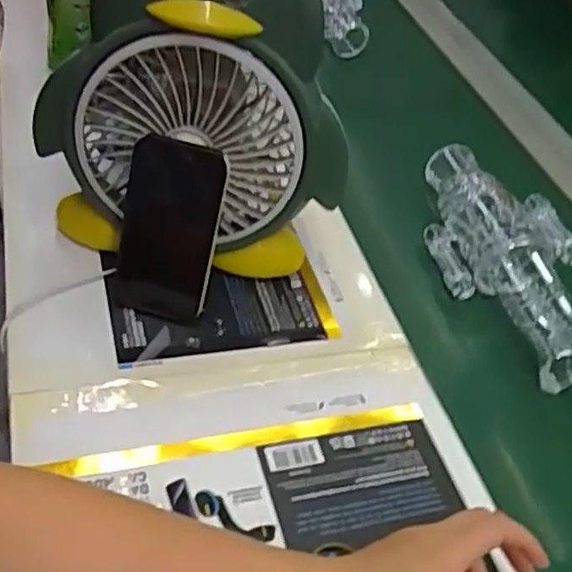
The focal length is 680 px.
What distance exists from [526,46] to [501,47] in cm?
4.4

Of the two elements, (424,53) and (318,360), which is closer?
(318,360)

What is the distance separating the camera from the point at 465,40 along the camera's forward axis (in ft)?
3.588

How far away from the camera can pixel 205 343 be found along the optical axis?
57.0 centimetres

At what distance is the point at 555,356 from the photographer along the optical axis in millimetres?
590

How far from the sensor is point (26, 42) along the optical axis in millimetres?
960

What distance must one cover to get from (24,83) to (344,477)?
736mm

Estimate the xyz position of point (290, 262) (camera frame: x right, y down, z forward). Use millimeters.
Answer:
(3, -22, 632)

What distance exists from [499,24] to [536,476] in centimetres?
90.7

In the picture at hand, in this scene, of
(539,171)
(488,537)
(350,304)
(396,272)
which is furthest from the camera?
(396,272)

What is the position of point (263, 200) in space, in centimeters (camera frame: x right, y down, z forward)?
(-2.0, -7.4, 58.7)

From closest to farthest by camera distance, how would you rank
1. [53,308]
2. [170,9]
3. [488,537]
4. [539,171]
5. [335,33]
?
[488,537] → [170,9] → [53,308] → [539,171] → [335,33]

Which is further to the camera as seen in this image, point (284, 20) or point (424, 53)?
point (424, 53)

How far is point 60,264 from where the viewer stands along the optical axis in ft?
2.013

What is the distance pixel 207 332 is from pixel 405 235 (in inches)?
23.02

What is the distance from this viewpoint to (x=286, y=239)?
2.067ft

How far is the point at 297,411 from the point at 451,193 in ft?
1.033

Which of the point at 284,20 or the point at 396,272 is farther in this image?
the point at 396,272

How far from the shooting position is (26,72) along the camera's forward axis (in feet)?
3.126

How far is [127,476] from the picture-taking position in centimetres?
47.8

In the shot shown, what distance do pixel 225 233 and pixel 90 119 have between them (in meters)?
0.151

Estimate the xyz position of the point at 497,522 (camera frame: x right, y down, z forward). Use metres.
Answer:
(0.128, 0.143, 0.421)

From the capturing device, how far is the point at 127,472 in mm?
480
